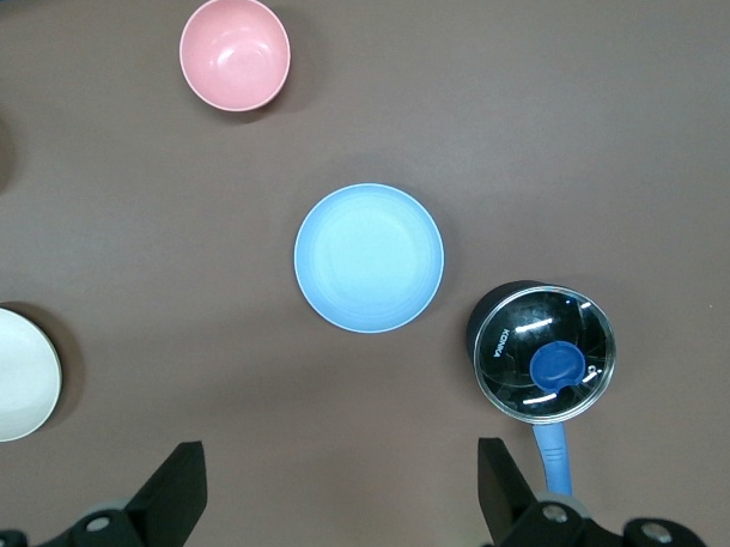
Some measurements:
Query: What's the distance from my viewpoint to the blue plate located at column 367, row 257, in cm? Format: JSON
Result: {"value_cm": 63.8}
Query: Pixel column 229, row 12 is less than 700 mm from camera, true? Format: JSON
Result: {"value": true}
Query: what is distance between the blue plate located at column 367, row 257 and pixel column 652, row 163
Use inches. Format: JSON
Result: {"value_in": 15.7}
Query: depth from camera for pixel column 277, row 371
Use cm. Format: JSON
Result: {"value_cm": 66.7}
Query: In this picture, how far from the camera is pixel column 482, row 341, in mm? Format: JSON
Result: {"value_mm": 554}
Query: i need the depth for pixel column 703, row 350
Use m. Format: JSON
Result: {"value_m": 0.629}
